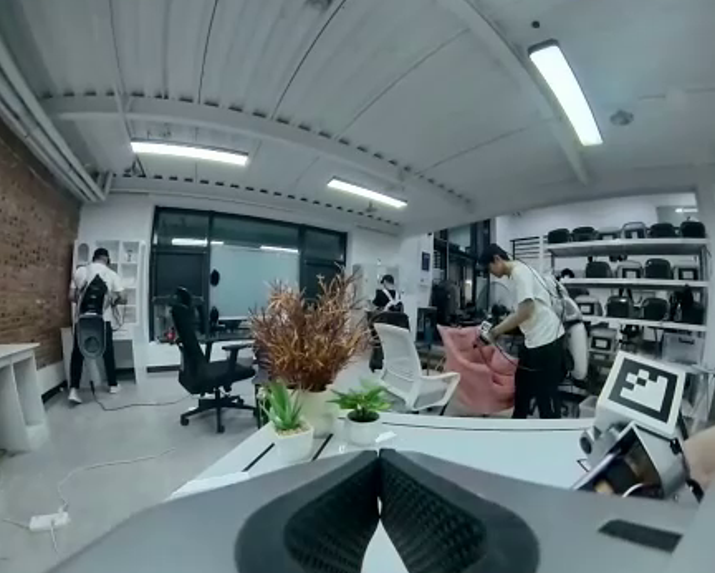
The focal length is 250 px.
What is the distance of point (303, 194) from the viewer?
4022mm

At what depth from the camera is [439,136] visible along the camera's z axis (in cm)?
243.5

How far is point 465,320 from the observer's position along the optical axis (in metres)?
5.207

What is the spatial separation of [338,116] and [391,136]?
60.2 cm

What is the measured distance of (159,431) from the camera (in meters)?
1.475

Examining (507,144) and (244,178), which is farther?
(244,178)

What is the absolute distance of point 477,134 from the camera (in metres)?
2.300

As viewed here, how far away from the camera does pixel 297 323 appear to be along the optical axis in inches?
13.09

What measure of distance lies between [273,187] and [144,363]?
318.3cm

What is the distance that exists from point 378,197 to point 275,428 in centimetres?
331.4

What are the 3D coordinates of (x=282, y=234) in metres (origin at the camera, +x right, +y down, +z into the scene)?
(-1.313, -0.930, 4.332)

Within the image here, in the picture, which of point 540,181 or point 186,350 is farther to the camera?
point 540,181

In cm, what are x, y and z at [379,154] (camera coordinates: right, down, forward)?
(25.0, -158.6, 288.2)

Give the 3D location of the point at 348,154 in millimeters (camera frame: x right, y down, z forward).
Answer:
(-112, -1482, 2710)

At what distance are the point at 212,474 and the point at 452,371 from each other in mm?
1941

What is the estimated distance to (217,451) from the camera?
137.1cm

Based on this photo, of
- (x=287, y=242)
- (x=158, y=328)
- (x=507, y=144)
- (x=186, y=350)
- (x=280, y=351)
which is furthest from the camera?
(x=287, y=242)

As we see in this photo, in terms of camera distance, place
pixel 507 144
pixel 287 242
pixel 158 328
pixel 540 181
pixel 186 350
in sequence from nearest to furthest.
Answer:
1. pixel 186 350
2. pixel 507 144
3. pixel 540 181
4. pixel 158 328
5. pixel 287 242

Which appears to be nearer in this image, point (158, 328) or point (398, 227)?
point (158, 328)

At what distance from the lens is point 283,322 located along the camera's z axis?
13.09 inches

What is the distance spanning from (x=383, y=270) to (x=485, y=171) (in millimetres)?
2353

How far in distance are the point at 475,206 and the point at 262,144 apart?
125.72 inches

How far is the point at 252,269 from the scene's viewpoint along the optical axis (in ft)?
13.294
